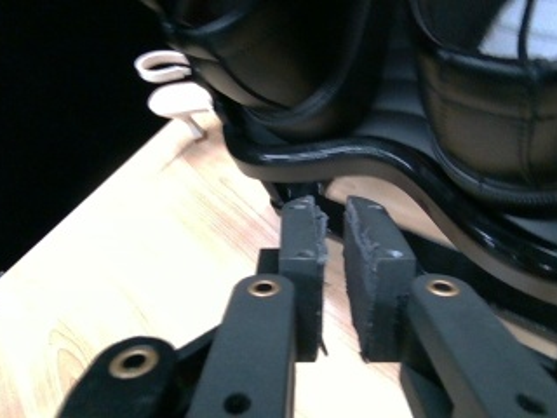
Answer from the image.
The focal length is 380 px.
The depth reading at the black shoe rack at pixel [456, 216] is 157 millimeters.
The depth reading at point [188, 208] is 404 millimeters.
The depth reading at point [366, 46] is 174 millimeters.
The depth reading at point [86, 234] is 451 millimeters.
